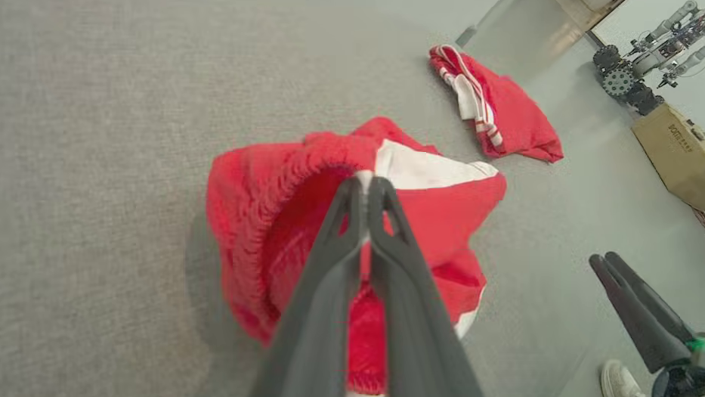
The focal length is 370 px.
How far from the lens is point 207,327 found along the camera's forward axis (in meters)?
0.17

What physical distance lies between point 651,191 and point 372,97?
7.980 ft

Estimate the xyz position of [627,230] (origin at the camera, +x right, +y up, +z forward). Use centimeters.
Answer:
(124.9, -14.6, 165.8)

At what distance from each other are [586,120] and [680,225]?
31.20 inches

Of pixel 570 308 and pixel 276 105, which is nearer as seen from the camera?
pixel 276 105

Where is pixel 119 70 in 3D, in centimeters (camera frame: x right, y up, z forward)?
(-13.7, 7.5, 20.9)

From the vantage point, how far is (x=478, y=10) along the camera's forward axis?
96.6cm

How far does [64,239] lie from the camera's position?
0.16 meters

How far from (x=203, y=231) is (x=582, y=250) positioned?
17.34 inches

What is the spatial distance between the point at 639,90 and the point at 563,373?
294.5cm

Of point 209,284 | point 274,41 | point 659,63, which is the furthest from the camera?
point 659,63

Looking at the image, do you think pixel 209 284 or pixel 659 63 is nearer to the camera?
pixel 209 284

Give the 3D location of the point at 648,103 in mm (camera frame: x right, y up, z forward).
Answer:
(2080, 664, 2489)

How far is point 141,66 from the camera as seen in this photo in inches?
8.62

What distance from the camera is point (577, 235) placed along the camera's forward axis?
458 millimetres

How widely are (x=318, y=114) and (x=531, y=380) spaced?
274 mm

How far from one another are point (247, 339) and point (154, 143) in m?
0.12

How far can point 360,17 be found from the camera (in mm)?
415

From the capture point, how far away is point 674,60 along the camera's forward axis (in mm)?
2519

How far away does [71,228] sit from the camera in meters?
0.16

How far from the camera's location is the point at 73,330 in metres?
0.15

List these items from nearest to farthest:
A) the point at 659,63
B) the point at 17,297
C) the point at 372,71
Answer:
the point at 17,297
the point at 372,71
the point at 659,63

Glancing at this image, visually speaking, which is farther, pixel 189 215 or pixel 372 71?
pixel 372 71
